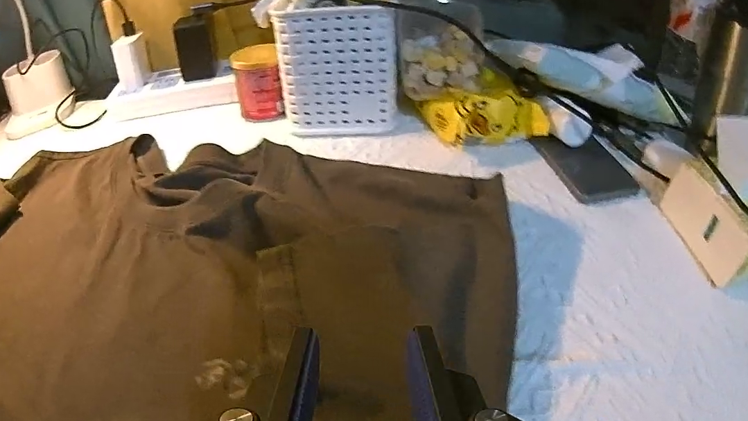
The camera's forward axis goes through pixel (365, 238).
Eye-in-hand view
<question>Measured from the camera, what are the coordinates of the phone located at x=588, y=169 along x forward, y left, z up? Please use inches.</question>
<answer>(11.8, -7.0, 1.7)</answer>
